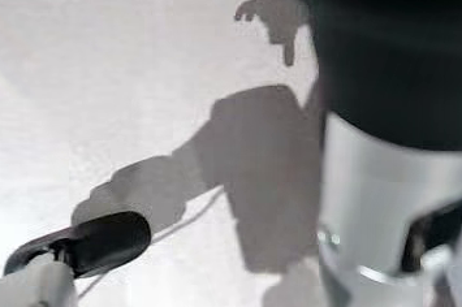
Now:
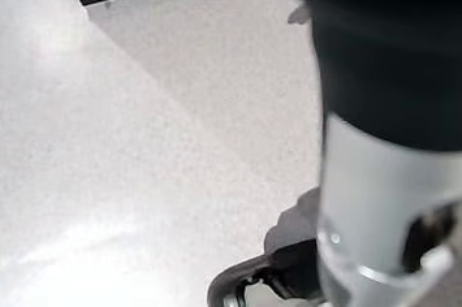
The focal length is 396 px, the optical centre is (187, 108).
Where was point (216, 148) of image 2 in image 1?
[39, 129]
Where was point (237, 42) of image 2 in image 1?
[74, 27]
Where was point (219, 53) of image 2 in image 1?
[54, 37]
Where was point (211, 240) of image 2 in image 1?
[21, 216]
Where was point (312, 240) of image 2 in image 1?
[116, 216]
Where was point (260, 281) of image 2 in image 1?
[51, 251]
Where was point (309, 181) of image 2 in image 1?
[123, 164]
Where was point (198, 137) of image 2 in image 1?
[22, 116]
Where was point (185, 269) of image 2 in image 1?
out of view
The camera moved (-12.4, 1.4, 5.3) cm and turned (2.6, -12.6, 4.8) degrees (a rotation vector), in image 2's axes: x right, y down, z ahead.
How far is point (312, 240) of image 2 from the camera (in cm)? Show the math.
Match in image 1: (116, 216)
Lens distortion: small
Corrected for the turn = (116, 216) rotated by (-2.6, 12.6, -4.8) degrees = (213, 236)
Parallax in x = 213 - 312 = -99 px
Pixels from centre = 213 - 187 = 26 px
Depth = (focal length × move right - pixels from centre × move ahead) / parallax = (396 × (-12.4) - 26 × 5.3) / (-99) = (-4910.4 - 137.8) / (-99) = -5048.2 / (-99) = 51.0 cm
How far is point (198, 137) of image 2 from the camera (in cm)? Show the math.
Match in image 1: (22, 116)
Lens distortion: small
Corrected for the turn = (22, 116) rotated by (-2.6, 12.6, -4.8) degrees = (119, 142)
Parallax in x = 119 - 198 = -79 px
Pixels from centre = 119 - 187 = -68 px
Depth = (focal length × move right - pixels from centre × move ahead) / parallax = (396 × (-12.4) - (-68) × 5.3) / (-79) = (-4910.4 - (-360.4)) / (-79) = -4550 / (-79) = 57.6 cm
